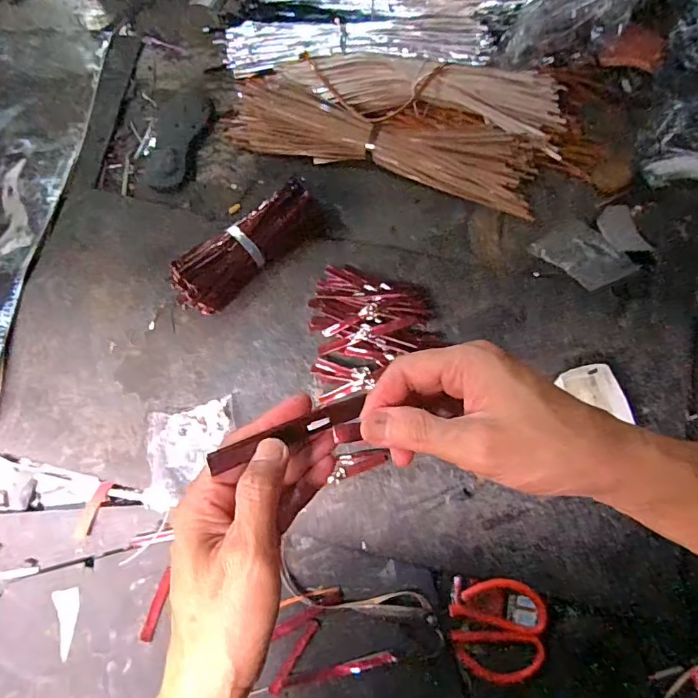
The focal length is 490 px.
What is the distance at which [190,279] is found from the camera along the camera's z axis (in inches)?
28.49

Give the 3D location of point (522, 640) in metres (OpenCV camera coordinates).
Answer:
(0.203, 0.340, 0.573)

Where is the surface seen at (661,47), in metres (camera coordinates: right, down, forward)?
(0.526, -0.507, 0.827)

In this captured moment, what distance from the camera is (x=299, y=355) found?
711 millimetres

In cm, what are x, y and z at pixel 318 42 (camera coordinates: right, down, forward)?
(-5.4, -55.3, 88.5)

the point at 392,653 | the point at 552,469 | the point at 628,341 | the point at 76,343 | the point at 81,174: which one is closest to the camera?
the point at 552,469

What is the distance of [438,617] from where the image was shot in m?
0.59

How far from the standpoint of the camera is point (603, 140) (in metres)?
0.82

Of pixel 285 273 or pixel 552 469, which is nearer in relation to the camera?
pixel 552 469

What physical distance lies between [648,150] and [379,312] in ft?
1.65

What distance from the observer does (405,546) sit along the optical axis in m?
0.61

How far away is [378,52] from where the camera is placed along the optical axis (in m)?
0.83

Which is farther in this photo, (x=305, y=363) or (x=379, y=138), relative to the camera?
(x=379, y=138)

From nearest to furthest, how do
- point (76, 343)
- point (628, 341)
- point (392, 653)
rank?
1. point (392, 653)
2. point (628, 341)
3. point (76, 343)

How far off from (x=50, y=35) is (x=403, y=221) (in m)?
0.86

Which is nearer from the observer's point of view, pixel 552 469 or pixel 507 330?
pixel 552 469

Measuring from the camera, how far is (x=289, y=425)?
0.29 m

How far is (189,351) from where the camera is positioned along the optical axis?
2.398ft

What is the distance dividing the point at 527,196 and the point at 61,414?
0.79m

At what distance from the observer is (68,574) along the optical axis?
61.6 centimetres

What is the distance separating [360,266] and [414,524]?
0.38 m

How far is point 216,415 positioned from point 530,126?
2.247 ft

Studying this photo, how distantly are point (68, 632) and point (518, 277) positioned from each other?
750mm
